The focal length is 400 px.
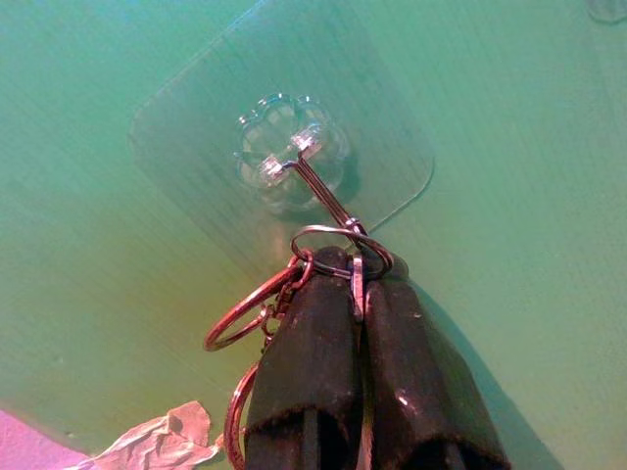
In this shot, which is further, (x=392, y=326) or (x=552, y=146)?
(x=552, y=146)

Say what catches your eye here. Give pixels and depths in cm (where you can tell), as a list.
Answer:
- hook (296,165): 9.4 cm
- key ring (342,251)

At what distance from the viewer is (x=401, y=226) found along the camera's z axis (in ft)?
0.35

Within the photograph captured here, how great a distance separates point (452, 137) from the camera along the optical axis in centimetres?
10.1

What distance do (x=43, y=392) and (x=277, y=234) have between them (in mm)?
84

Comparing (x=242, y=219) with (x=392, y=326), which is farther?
(x=242, y=219)

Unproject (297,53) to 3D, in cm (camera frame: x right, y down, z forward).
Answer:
(-0.4, -4.0, 8.9)

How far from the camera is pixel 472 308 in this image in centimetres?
12.1

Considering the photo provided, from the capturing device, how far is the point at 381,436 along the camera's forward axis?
0.205 feet

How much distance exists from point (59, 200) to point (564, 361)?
0.16 m

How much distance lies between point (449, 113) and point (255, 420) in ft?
0.27

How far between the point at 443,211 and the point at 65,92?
9.6 cm

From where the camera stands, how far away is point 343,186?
100 millimetres

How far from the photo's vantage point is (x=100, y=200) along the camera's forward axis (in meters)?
0.10

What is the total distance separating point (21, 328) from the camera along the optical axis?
10.8cm

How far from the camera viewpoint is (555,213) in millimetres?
113

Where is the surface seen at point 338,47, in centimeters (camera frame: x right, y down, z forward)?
(0.5, -4.2, 9.0)
